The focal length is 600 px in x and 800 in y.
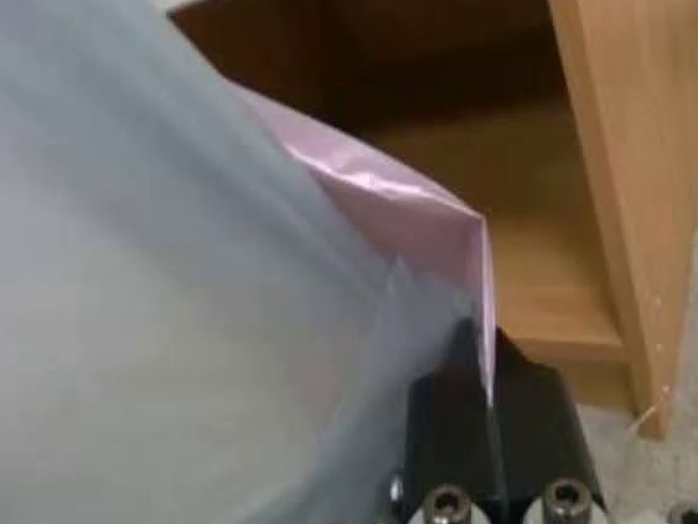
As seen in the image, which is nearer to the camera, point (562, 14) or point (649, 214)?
point (562, 14)

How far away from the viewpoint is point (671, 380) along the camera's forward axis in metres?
0.380

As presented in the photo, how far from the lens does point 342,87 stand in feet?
2.375

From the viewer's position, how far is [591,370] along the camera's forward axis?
38.9cm

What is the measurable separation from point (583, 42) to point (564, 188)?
0.182 m

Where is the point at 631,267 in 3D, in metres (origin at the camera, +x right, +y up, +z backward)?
(0.165, -0.002, -0.333)

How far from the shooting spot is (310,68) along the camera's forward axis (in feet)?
2.320

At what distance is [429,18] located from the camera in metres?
0.675

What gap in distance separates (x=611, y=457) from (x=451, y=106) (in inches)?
11.90

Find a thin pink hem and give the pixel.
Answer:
(434, 221)

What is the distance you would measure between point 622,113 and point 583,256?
0.103 metres

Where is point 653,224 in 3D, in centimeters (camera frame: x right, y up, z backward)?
(19.5, 1.9, -36.3)

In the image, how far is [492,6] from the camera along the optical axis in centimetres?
62.6

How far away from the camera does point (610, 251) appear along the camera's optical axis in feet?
1.087

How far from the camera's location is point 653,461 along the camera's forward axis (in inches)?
14.41

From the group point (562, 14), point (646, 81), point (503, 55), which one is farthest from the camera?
point (503, 55)

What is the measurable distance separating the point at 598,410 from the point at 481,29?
1.166ft

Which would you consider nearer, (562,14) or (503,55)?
(562,14)
